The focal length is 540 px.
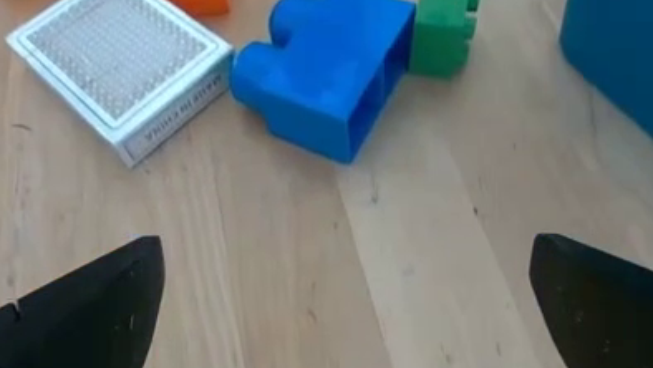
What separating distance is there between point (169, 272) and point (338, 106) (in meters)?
0.088

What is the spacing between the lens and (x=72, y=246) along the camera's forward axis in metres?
0.206

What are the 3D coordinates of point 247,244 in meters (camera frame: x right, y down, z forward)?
(-0.030, 0.023, 0.202)

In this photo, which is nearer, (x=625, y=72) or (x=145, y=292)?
(x=145, y=292)

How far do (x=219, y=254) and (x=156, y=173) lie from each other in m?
0.047

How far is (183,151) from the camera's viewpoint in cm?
22.4

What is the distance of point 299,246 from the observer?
0.659 ft

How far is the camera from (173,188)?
0.216 meters

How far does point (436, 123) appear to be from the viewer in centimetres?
22.4

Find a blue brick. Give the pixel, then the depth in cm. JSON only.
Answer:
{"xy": [322, 72], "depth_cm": 20.0}

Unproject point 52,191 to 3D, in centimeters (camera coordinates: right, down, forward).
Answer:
(-11.5, 0.3, 21.8)

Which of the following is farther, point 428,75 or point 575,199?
point 428,75

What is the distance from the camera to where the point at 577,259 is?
94 millimetres

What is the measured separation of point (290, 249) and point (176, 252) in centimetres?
4.4

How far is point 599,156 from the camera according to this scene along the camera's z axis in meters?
0.212

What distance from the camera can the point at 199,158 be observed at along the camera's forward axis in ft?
0.728

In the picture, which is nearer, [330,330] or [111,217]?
[330,330]

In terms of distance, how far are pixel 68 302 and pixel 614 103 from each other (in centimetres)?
21.9
